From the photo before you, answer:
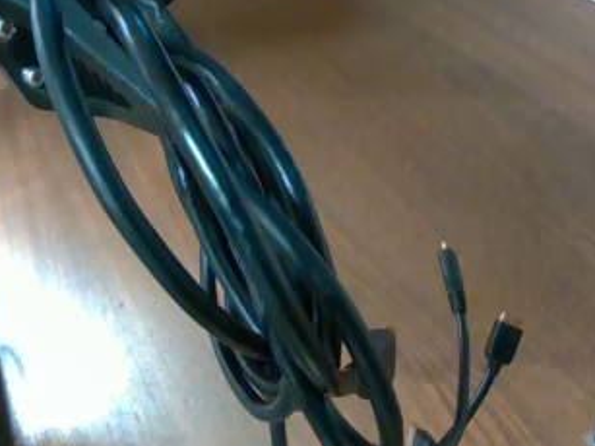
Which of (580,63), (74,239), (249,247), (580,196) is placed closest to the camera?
(249,247)

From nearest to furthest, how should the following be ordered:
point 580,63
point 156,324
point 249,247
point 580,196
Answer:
1. point 249,247
2. point 580,196
3. point 156,324
4. point 580,63

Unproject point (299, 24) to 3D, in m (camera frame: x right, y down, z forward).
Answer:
(0.002, -0.263, 0.825)

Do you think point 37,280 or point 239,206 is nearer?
point 239,206

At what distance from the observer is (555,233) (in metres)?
0.521

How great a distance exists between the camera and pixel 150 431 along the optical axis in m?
0.515

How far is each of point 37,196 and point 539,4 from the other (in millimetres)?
629

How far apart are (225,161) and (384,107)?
576 millimetres

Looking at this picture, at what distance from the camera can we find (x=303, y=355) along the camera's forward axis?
4.94 inches

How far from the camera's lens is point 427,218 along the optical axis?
568 mm

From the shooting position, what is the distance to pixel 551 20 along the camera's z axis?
687mm

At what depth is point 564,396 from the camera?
439mm

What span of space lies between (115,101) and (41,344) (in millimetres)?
495

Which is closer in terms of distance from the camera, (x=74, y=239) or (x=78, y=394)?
(x=78, y=394)

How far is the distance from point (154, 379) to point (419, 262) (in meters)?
0.249

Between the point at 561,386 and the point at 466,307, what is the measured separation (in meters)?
0.090

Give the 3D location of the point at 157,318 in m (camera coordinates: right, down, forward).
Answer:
(-0.129, 0.088, 0.584)

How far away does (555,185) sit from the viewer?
0.550m

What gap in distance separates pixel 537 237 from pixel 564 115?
0.147m

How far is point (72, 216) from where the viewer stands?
2.340ft

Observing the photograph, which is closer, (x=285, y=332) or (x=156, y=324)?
(x=285, y=332)

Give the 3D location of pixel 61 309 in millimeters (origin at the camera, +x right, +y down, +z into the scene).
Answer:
(-236, 86, 627)

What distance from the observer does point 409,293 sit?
52.4 centimetres
